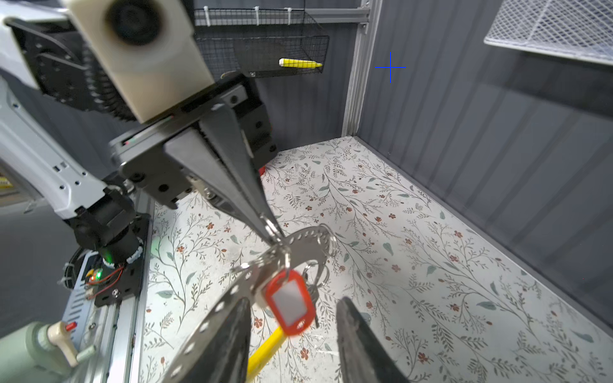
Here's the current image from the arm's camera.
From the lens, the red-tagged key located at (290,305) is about 11.2 centimeters away.
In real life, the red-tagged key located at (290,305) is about 3.2 centimeters long.
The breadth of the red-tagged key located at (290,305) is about 2.1 centimeters.
